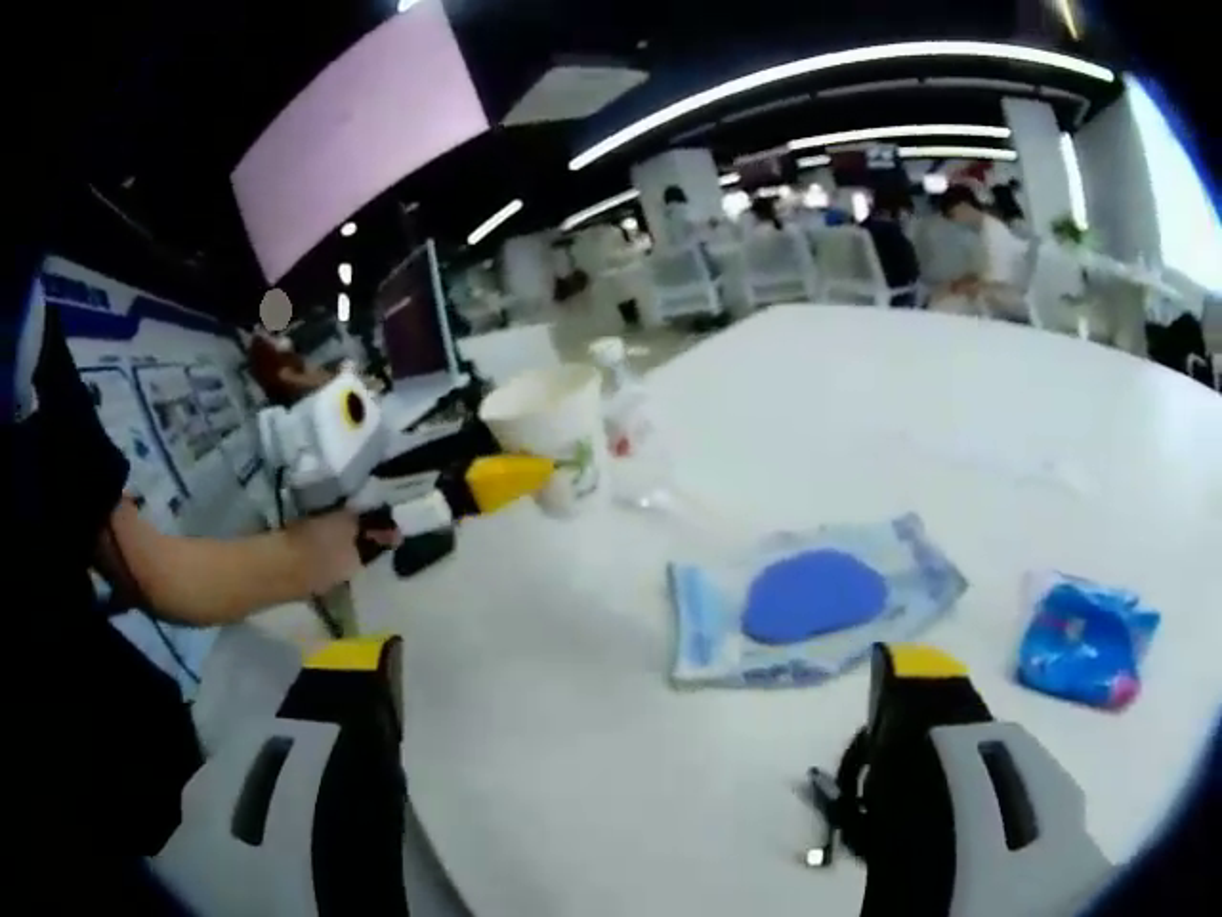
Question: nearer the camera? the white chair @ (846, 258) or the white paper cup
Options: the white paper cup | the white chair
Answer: the white paper cup

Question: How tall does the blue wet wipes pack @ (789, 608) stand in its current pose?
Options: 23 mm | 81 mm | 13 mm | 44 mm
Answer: 23 mm

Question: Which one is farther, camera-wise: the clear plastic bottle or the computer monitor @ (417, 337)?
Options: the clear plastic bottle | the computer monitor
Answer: the computer monitor

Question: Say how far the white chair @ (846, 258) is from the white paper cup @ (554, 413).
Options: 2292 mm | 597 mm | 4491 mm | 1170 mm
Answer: 2292 mm

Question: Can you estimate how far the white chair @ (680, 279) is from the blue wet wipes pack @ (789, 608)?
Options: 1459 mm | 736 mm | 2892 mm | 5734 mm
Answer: 2892 mm

